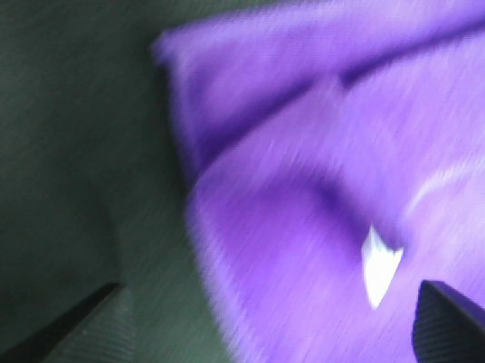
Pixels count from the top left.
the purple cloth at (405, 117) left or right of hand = Right.
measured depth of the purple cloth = 6 inches.
